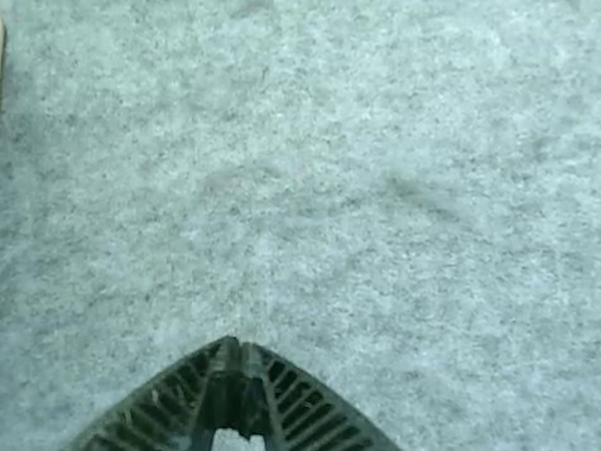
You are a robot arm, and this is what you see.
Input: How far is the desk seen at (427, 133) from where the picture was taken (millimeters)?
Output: 201 mm.
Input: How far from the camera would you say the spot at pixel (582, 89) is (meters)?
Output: 0.211 m.
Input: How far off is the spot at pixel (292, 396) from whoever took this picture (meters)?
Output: 0.107 m.
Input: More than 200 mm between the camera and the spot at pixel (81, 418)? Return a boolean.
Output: False
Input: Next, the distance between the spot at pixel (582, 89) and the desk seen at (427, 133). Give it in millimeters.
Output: 61 mm.
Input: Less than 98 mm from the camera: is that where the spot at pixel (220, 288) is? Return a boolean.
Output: False
